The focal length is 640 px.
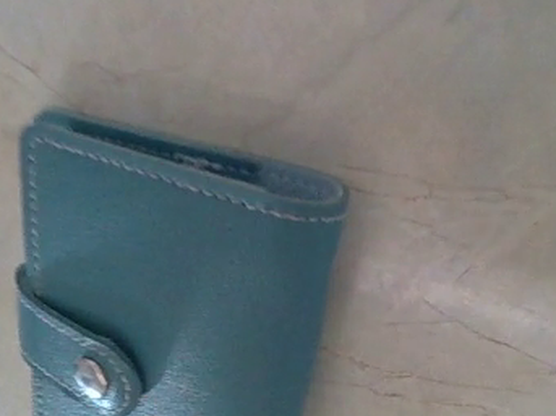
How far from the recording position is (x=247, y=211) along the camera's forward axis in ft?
0.378

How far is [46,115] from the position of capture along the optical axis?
14.8 cm

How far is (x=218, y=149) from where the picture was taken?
0.437 ft

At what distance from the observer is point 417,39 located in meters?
0.114

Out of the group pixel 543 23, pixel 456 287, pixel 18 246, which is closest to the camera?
pixel 543 23

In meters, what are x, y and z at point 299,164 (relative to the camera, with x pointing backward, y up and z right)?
(-0.130, 0.009, 0.004)

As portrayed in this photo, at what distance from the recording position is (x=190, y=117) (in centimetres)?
13.6

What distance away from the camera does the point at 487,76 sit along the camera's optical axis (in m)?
0.111

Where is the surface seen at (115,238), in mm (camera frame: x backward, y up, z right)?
(-130, -6, -34)

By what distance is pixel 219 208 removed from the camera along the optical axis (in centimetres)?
11.7

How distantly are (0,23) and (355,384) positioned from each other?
0.117m

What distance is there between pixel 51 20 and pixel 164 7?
0.030m

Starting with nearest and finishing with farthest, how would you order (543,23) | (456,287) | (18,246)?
(543,23), (456,287), (18,246)

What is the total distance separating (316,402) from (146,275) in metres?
0.052

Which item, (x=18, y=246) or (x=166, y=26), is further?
(x=18, y=246)

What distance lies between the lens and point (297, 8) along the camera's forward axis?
12.0 cm

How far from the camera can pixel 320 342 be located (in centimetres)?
14.3

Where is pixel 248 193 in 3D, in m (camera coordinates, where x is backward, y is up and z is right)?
(-0.116, 0.003, -0.005)

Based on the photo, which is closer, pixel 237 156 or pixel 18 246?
pixel 237 156

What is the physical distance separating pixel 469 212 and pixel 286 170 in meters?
0.035

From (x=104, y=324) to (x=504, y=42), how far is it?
0.319 feet

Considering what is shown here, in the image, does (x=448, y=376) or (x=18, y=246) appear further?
(x=18, y=246)
